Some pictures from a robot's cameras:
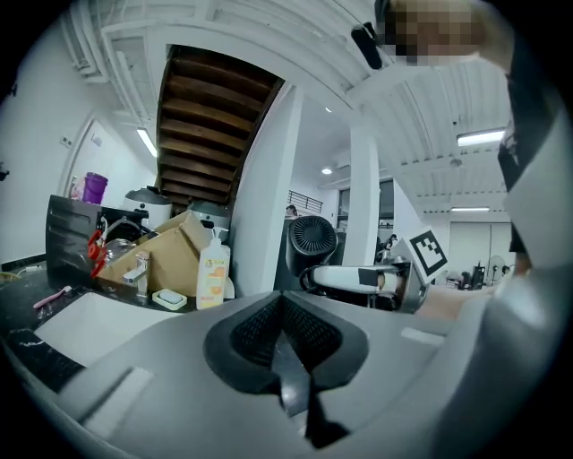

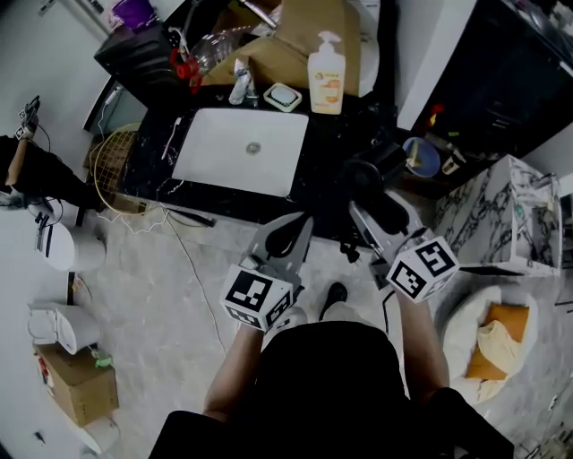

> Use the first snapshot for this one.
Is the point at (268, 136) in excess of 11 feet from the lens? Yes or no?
no
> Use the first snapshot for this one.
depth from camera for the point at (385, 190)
15.8 feet
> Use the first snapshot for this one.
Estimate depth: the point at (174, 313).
1.1 feet
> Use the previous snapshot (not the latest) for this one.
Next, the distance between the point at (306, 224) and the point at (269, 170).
3.5 feet
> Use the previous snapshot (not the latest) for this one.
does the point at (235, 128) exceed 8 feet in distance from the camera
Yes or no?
no
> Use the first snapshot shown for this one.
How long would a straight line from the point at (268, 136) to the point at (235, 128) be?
1.5 feet
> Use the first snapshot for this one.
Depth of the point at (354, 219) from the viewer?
4.2 feet
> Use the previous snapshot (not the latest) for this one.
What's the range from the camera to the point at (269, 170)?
3.7 feet
